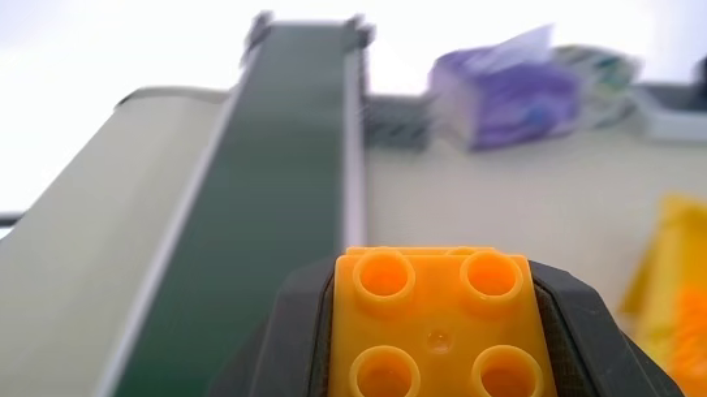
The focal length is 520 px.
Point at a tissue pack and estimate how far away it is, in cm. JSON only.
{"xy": [495, 99], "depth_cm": 45.3}
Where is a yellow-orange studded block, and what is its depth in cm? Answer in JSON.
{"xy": [443, 395], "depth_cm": 7.1}
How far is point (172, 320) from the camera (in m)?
0.200
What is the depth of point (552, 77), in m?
0.476
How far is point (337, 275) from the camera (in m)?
0.084
